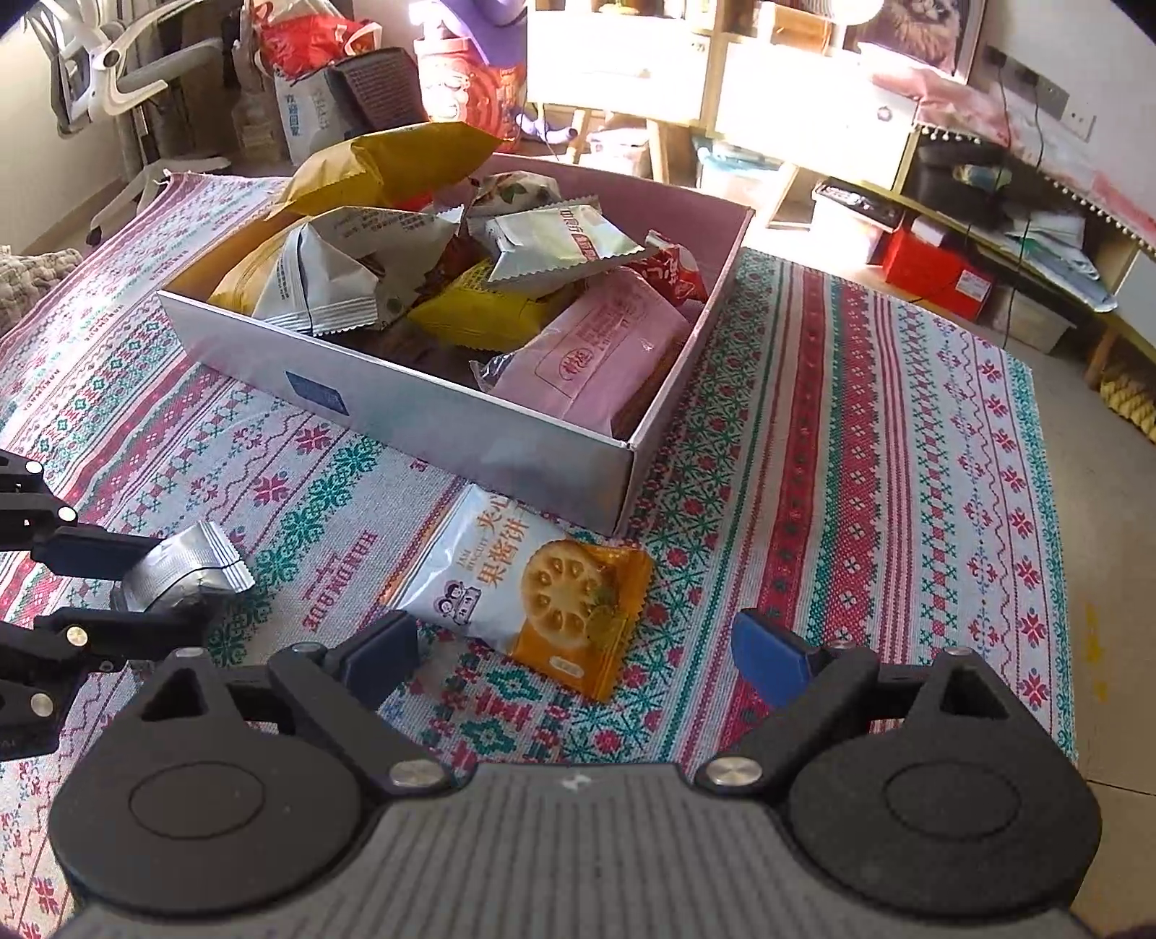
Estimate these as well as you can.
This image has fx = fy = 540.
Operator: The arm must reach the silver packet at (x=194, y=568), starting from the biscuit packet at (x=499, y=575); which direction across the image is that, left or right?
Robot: Left.
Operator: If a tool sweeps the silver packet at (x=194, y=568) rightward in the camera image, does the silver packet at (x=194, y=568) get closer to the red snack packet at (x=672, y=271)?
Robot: Yes.
